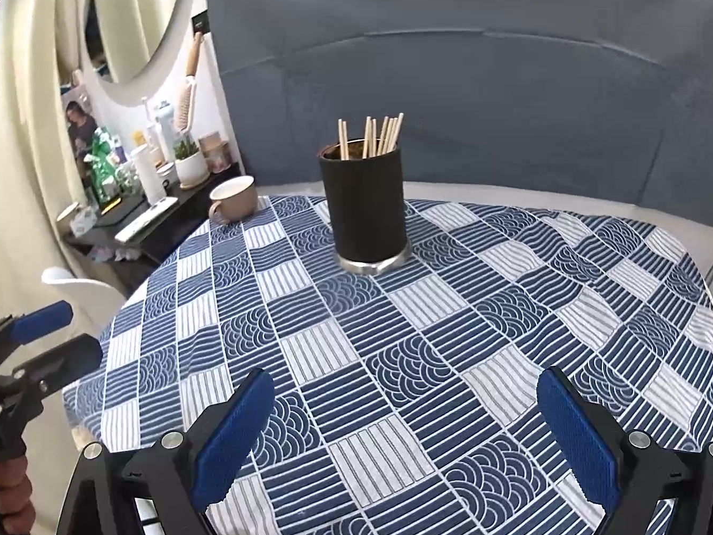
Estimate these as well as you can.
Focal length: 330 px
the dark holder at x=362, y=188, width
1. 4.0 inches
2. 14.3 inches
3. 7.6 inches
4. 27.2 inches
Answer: 1.
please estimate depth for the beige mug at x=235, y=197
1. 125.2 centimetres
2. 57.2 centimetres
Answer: 2.
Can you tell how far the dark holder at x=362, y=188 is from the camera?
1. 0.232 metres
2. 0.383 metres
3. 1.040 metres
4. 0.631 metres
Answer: 2.
